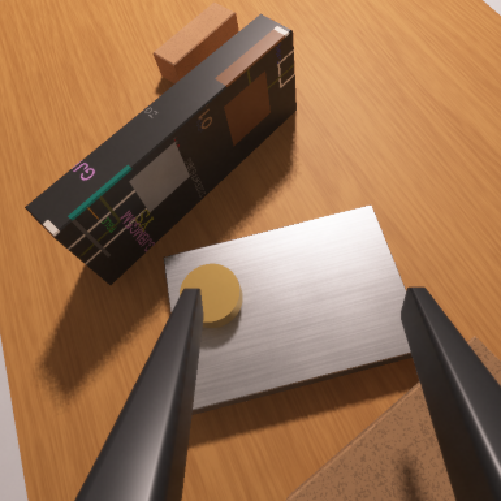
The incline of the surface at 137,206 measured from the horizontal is 90°.
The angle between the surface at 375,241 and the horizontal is 0°.
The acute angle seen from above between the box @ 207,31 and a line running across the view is 49°.
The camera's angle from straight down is 25°.
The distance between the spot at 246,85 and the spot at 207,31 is 10.0 cm.
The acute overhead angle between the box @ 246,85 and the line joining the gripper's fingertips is 47°.
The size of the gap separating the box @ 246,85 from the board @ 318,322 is 1.9 cm.
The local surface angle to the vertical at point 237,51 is 90°.
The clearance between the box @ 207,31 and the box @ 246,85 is 5.5 cm.
